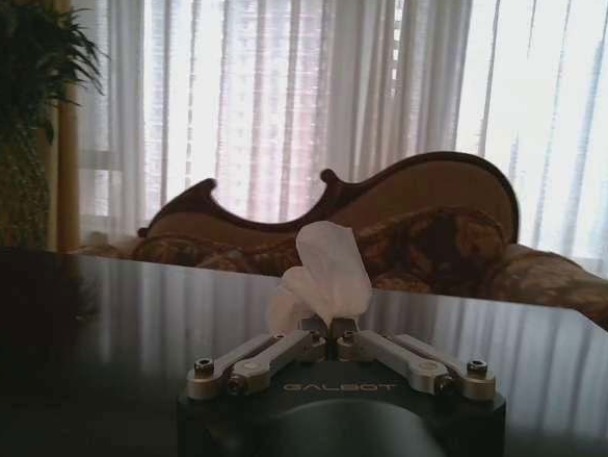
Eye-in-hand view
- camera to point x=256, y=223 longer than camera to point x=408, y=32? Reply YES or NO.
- NO.
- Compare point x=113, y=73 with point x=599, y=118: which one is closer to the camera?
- Point x=599, y=118.
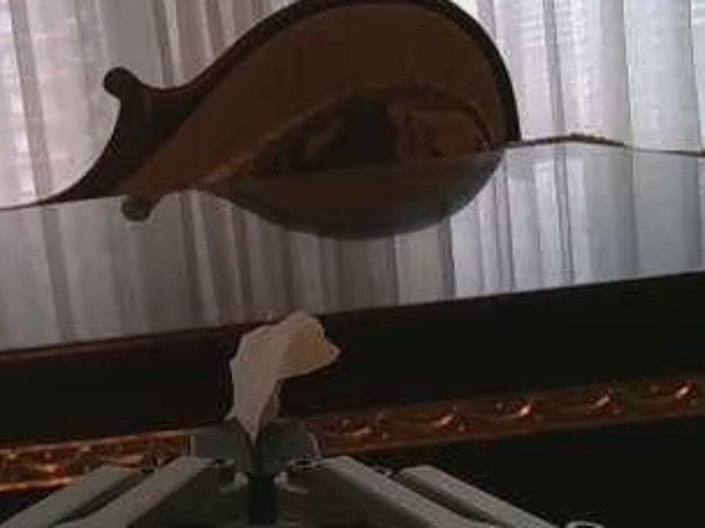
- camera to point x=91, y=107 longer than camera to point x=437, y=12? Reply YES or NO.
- YES.
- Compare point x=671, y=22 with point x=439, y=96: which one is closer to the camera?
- Point x=439, y=96.
